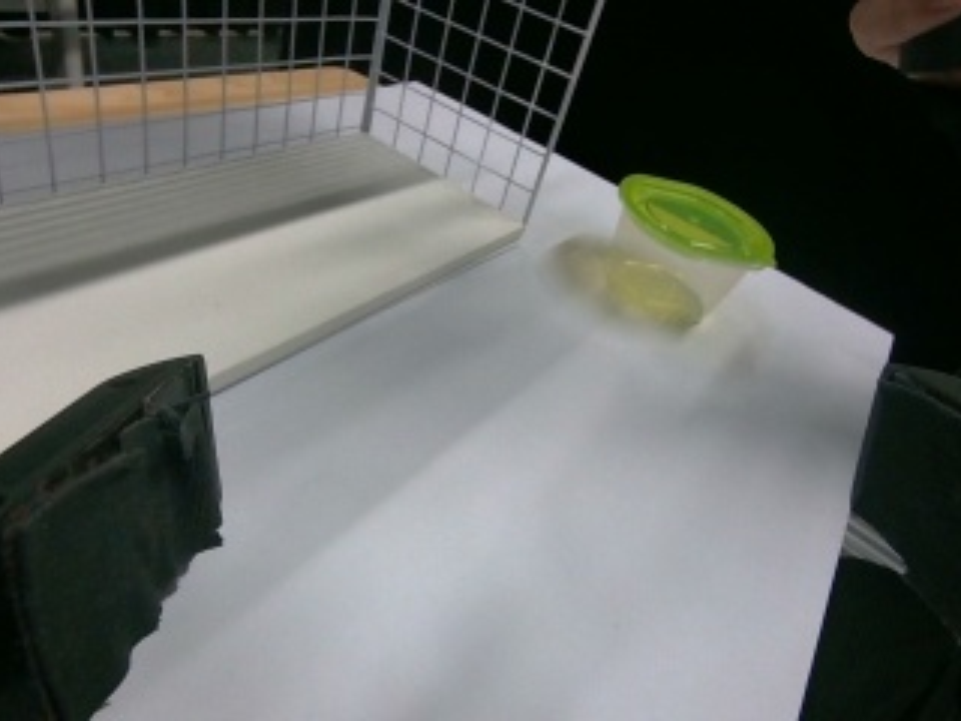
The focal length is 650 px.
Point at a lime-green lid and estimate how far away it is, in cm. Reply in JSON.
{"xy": [680, 214], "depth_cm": 42.7}
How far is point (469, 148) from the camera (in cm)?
56.5
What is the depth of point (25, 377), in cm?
24.1
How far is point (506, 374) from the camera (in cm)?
34.2
